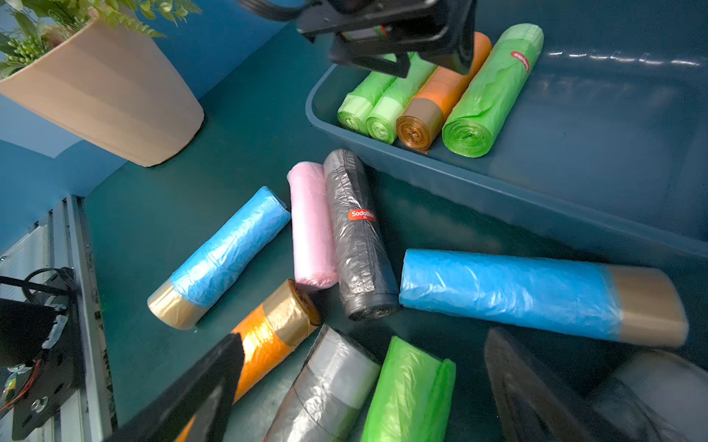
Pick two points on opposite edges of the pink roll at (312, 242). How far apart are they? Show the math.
Real span: about 13.3 cm
Edges: (302, 162), (318, 289)
Apparent span = sqrt((318 - 302)^2 + (289 - 162)^2) = 128 px
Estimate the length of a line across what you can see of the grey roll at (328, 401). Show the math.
Real span: about 4.7 cm
Edges: (294, 383), (356, 416)
Apparent span = sqrt((356 - 294)^2 + (416 - 383)^2) = 70 px
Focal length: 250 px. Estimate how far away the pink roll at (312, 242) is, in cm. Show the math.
Distance from the camera = focal length * real span / apparent span = 250 * 13.3 / 128 = 26.0 cm
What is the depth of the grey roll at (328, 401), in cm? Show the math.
Distance from the camera = focal length * real span / apparent span = 250 * 4.7 / 70 = 16.8 cm
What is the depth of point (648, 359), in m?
0.134
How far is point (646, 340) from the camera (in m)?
0.137
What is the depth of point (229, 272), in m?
0.261
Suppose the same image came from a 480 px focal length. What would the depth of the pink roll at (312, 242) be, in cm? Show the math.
Distance from the camera = focal length * real span / apparent span = 480 * 13.3 / 128 = 49.9 cm
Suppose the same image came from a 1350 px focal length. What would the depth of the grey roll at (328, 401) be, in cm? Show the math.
Distance from the camera = focal length * real span / apparent span = 1350 * 4.7 / 70 = 90.6 cm
